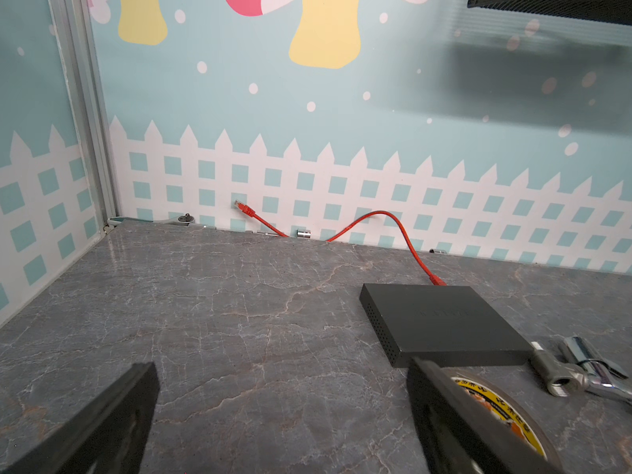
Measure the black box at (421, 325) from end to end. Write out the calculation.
Physical size ≈ 16.3 cm
Edges: (372, 325), (510, 325)
Size in pixels = 510 − 372 = 138 px
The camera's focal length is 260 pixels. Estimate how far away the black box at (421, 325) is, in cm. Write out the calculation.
Depth = focal length × physical size ÷ size in pixels = 260 × 16.3 ÷ 138 = 30.7 cm
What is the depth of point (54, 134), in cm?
36.4
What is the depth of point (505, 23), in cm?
38.5
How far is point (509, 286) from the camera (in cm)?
43.6
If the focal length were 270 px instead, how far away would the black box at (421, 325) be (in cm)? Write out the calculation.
Depth = focal length × physical size ÷ size in pixels = 270 × 16.3 ÷ 138 = 31.9 cm
